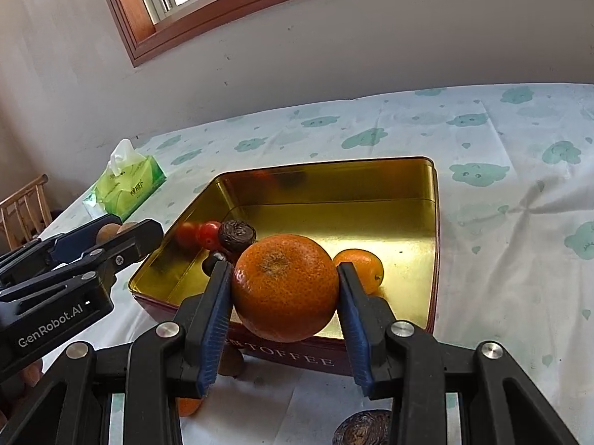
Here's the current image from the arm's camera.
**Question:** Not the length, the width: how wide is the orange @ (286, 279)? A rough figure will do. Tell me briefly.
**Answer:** Around 37 mm, I'd say.

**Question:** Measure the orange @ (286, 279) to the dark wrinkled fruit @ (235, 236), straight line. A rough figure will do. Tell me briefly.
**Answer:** That's roughly 197 mm.

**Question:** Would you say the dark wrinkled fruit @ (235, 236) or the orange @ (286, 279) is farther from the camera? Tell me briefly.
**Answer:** The dark wrinkled fruit is the farther one.

